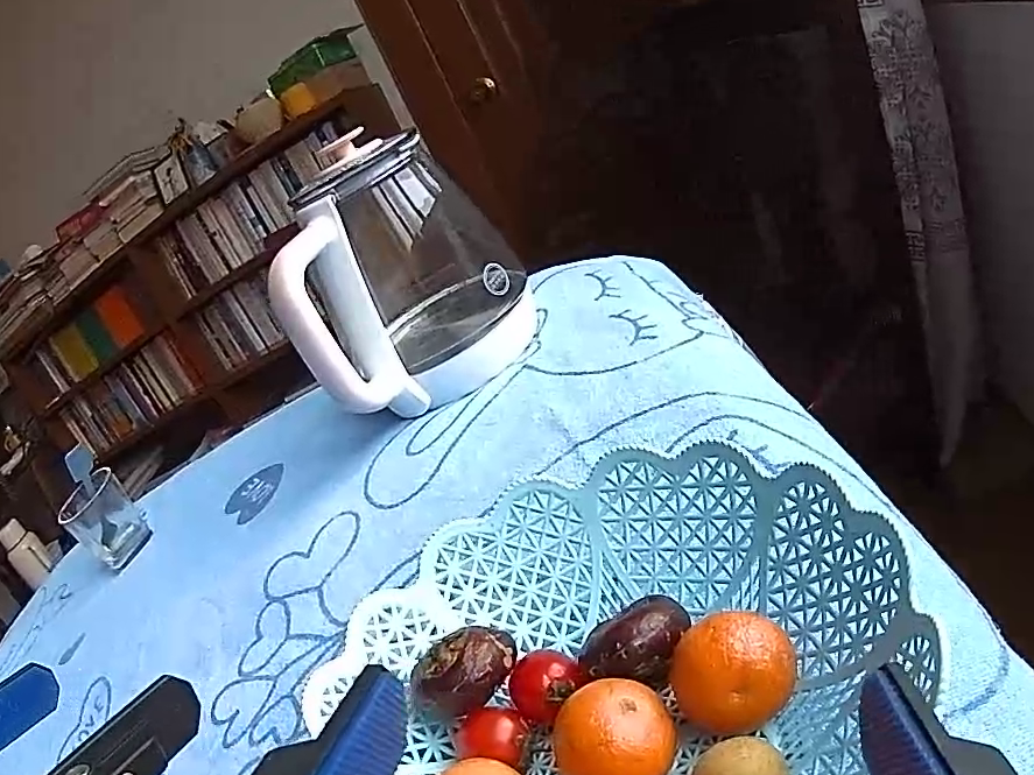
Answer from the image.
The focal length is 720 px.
Q1. First claim: the white handle is nearer the camera than the dark purple fruit at [462, 669]. Second claim: the dark purple fruit at [462, 669] is nearer the camera than the white handle. Which is true, the first claim or the second claim?
A1. the second claim

Q2. Would panning the wrist camera slightly right bring the light blue lattice fruit basket at [695, 527] nearer the image centre?
A2. yes

Q3. Cropping away the half of the image with the white handle, which half would be kept, left or right?
A3. right

Q4. After setting the jaws for the dark purple fruit at [462, 669] and then reaching for the white handle, is the jaw gap too wide or too narrow?
A4. too narrow

Q5. If a flash went off at the camera, which object would its light reach last, the white handle or the dark purple fruit at [462, 669]?
A5. the white handle

Q6. If the length of the white handle is found by multiplying the length of the dark purple fruit at [462, 669] by some factor, would a factor smaller than 1 be wrong?
A6. yes

